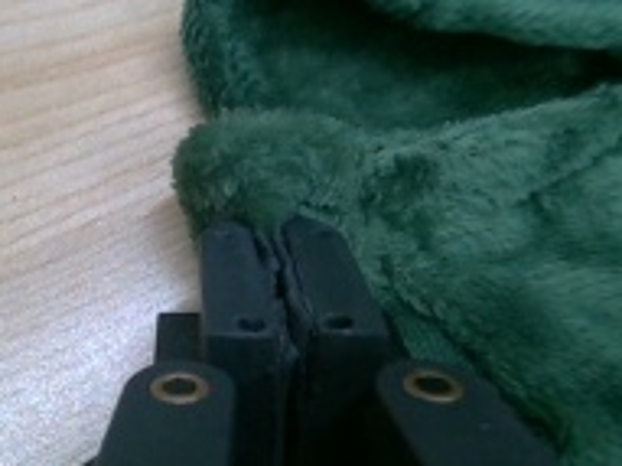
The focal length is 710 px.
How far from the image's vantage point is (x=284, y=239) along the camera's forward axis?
93mm

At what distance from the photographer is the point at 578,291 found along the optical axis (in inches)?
4.02

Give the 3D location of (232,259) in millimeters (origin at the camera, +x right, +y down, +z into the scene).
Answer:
(-10, 3, 88)

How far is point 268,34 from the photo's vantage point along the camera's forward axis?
0.381ft

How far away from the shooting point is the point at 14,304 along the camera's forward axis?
0.350 ft

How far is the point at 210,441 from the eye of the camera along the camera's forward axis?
0.063m

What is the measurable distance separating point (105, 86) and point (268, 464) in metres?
0.078

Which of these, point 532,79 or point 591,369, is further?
point 532,79

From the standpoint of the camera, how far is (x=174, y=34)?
0.136 m

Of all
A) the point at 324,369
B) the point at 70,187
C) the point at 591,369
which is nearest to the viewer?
the point at 324,369

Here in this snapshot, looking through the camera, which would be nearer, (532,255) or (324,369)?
(324,369)

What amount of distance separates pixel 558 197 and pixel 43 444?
83 mm

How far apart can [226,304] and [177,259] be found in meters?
0.040

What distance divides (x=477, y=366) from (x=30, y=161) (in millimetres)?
78

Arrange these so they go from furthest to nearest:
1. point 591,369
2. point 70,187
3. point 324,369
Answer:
point 70,187
point 591,369
point 324,369

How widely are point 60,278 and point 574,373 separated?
7.6 cm

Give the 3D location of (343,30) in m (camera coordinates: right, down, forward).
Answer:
(0.005, -0.034, 0.121)

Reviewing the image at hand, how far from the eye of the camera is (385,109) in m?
0.121

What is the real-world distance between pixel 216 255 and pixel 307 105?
38 millimetres

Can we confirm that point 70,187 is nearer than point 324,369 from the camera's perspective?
No

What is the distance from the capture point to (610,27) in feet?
0.396

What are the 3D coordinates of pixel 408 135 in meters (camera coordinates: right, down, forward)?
(0.014, -0.015, 0.112)

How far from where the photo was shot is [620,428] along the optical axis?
94mm
